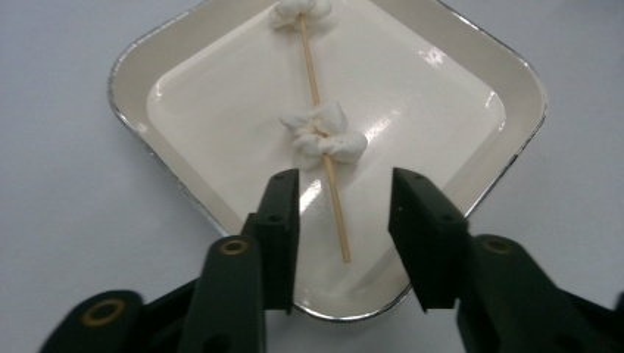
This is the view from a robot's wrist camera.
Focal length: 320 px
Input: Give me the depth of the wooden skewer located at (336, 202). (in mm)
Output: 130mm
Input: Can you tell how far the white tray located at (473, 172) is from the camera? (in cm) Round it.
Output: 14cm
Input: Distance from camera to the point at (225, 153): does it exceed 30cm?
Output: nope
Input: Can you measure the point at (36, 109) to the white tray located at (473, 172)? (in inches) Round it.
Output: 8in
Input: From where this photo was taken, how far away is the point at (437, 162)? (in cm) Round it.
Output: 14cm
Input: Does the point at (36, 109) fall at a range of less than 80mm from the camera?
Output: nope
